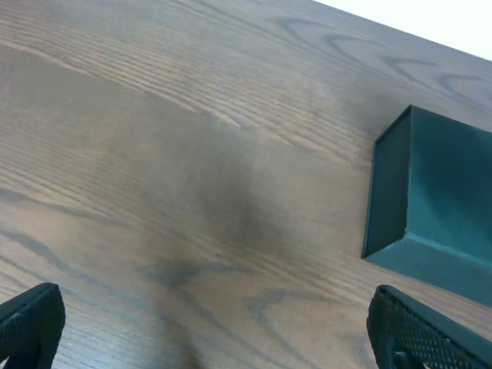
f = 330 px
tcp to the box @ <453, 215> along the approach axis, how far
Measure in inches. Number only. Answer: 8.3
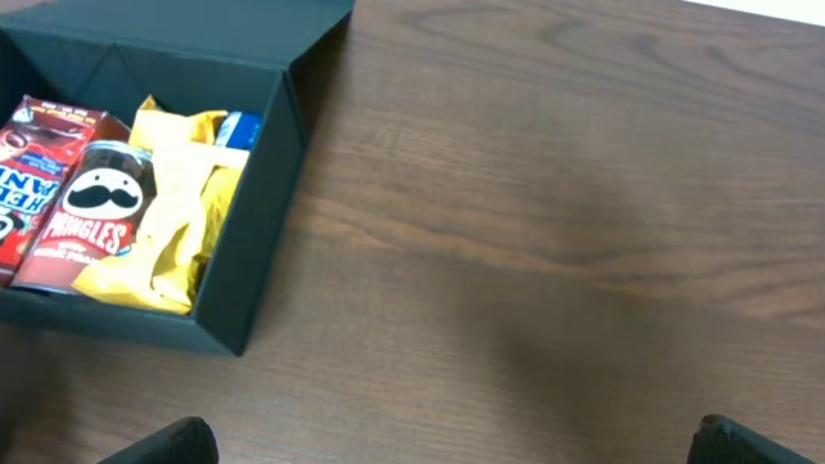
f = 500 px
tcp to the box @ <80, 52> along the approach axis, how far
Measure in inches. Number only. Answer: 12.0
